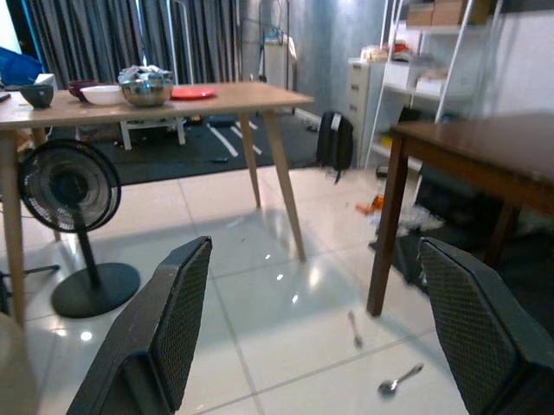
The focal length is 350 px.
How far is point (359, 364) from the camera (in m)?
1.03
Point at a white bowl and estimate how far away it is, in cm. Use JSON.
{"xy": [102, 94], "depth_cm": 107.3}
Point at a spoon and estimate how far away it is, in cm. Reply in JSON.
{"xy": [387, 388], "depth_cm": 96.2}
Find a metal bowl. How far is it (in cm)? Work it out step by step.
Pixel: (143, 92)
Endpoints: (122, 92), (170, 92)
Apparent size = 170 - 122 = 48 px
Actual size ≈ 14.1 cm
Depth = focal length * actual size / apparent size = 350 * 14.1 / 48 = 102.8 cm
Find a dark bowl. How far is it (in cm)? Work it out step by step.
Pixel: (39, 95)
Endpoints: (36, 85), (36, 107)
Apparent size = 107 - 85 = 22 px
Actual size ≈ 6.7 cm
Depth = focal length * actual size / apparent size = 350 * 6.7 / 22 = 106.6 cm
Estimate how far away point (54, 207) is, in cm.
108.4
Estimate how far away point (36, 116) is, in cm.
95.1
